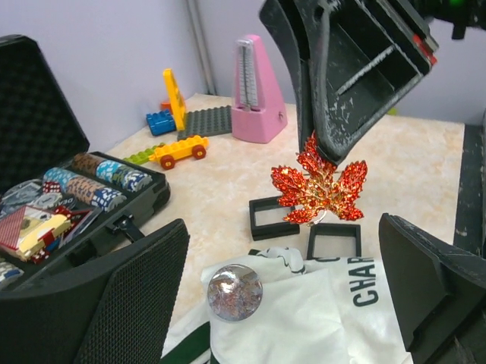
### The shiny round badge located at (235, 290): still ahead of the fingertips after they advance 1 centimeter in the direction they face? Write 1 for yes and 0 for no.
1

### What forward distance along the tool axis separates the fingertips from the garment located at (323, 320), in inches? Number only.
0.7

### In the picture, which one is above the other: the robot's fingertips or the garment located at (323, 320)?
the robot's fingertips

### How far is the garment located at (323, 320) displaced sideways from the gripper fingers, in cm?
right 3.4

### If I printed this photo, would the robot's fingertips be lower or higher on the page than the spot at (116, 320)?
higher

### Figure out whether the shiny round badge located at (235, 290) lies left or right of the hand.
left

